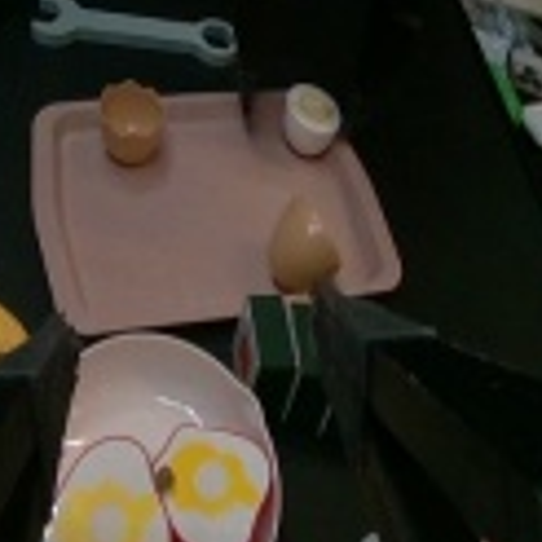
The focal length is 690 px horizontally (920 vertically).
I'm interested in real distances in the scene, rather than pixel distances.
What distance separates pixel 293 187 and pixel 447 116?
0.159 m

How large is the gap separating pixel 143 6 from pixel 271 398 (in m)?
0.301

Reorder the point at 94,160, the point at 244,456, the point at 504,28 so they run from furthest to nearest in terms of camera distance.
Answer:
1. the point at 504,28
2. the point at 94,160
3. the point at 244,456

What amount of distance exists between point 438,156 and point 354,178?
87mm

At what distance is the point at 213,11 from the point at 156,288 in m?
0.235

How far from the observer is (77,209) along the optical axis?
1.386 feet

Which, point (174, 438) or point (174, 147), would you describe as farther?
point (174, 147)

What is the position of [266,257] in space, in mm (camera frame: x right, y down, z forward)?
(-4, -7, 437)

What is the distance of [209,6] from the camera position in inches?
22.40

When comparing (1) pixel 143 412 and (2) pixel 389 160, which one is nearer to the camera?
(1) pixel 143 412

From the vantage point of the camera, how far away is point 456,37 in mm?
626

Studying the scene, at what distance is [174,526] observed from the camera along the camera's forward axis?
30.1 centimetres

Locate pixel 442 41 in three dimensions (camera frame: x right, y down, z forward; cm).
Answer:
(14.8, -15.0, 61.7)

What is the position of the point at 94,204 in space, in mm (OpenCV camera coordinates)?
(-112, -31, 427)

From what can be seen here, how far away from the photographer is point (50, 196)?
0.415 m

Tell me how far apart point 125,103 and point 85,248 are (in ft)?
0.271

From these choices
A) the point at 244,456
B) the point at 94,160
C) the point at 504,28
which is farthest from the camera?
the point at 504,28

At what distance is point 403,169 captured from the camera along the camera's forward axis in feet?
1.691

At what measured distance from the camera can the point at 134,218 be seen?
0.430m

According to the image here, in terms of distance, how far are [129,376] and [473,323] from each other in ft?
0.739

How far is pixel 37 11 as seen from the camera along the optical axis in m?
0.519

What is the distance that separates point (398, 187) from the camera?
0.505m

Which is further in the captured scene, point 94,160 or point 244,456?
point 94,160
